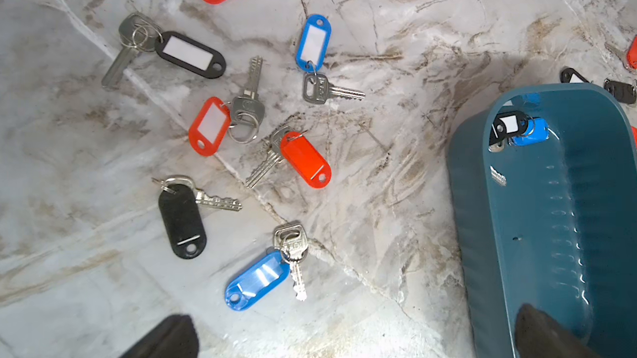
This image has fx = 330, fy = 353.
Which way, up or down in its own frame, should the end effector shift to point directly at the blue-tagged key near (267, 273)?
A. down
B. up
A.

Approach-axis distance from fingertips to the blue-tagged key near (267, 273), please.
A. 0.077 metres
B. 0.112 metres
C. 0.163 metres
B.

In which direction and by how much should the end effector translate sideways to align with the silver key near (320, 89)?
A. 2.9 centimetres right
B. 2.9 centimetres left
B.

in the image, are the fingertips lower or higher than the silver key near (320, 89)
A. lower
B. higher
A.

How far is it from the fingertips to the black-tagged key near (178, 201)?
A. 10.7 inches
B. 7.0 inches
B.

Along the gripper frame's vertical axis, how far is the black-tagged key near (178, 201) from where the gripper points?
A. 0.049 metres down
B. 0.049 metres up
A.

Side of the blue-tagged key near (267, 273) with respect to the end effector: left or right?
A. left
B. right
A.

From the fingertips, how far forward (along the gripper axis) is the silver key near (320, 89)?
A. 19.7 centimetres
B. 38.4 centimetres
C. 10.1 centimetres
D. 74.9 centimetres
A.

